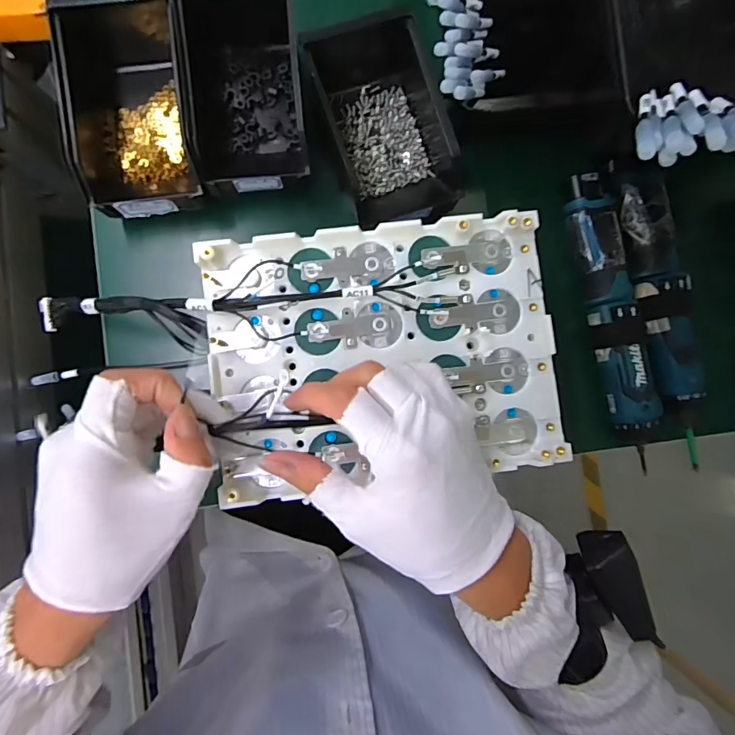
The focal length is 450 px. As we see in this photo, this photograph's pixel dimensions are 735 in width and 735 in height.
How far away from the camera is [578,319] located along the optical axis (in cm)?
46.4

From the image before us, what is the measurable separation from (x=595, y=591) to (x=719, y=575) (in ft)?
5.920

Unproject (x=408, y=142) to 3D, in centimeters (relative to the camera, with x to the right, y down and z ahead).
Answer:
(4.2, -23.1, 46.1)

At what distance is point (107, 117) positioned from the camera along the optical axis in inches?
17.62

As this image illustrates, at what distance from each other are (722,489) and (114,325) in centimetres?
188.5

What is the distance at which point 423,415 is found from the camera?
0.764 ft

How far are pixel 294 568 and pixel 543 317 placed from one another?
0.412 m

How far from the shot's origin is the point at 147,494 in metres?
0.218

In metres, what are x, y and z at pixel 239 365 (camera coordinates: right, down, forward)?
(-0.087, -0.001, 0.306)

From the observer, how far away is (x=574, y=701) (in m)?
0.282

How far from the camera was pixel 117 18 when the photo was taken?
0.434m

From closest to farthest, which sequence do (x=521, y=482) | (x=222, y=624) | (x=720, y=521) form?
(x=222, y=624), (x=521, y=482), (x=720, y=521)

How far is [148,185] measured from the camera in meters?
0.446

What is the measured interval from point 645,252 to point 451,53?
0.259 m

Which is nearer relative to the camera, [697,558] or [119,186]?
[119,186]

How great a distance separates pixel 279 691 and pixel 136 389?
0.263m

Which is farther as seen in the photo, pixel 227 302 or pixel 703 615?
pixel 703 615

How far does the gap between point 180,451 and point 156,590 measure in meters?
0.677

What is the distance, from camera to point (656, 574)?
67.80 inches

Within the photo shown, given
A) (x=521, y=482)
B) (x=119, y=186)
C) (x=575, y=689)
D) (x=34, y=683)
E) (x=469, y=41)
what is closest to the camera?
(x=34, y=683)

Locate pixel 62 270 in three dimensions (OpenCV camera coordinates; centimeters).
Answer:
(-38.1, -12.1, 56.2)

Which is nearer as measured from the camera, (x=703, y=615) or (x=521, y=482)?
(x=521, y=482)

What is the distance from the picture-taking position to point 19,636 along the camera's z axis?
9.11 inches
